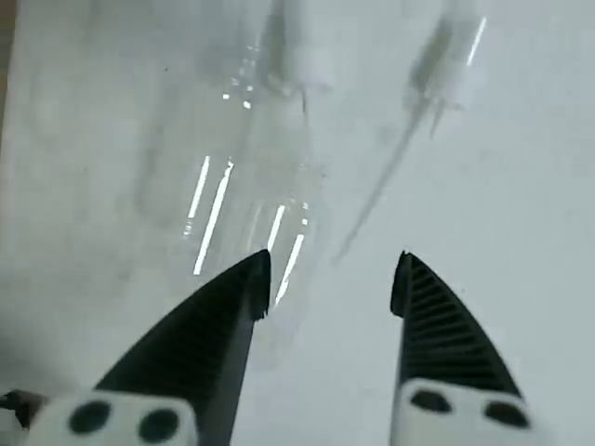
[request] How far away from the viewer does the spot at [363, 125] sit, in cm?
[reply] 21.8
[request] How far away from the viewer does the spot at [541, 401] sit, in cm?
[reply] 27.5
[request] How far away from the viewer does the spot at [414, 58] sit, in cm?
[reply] 20.3
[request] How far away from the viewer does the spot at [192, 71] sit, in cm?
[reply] 20.0
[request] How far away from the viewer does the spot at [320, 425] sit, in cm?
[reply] 27.2
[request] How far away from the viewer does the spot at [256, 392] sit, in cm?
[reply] 26.0
